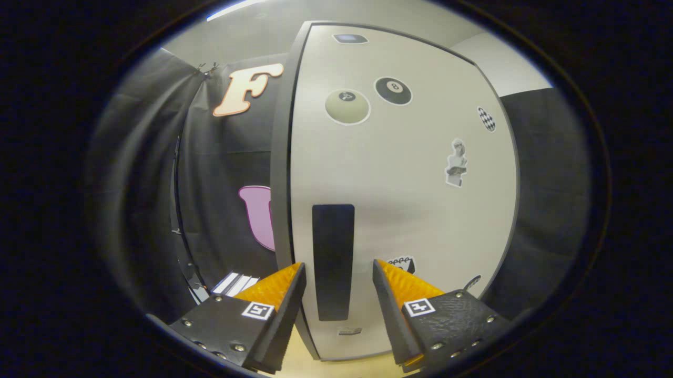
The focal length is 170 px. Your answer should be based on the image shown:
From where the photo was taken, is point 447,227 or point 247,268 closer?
point 447,227

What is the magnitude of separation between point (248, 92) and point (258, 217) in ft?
1.944

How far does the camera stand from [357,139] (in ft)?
0.447

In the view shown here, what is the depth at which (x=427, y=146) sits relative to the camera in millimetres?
146

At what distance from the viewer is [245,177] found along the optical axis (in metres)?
0.538

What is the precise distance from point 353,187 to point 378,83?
126 millimetres

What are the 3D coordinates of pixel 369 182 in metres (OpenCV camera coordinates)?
(0.024, -0.012, 0.140)

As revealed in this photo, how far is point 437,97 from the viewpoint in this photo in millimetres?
145

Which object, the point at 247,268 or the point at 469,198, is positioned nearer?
the point at 469,198

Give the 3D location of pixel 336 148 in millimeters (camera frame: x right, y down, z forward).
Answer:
(-3, -44, 135)

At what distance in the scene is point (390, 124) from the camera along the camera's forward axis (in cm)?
13.9

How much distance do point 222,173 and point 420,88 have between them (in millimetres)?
653

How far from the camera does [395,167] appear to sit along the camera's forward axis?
0.142 metres

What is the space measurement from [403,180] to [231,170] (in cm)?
60.1

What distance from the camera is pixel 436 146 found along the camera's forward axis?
147mm

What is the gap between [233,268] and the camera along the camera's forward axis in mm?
541

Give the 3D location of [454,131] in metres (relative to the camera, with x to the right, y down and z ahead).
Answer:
(0.127, -0.083, 0.149)

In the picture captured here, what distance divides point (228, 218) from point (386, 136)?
62.0cm

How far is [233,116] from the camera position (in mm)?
519

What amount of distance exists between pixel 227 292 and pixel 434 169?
535mm

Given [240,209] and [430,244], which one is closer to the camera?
[430,244]
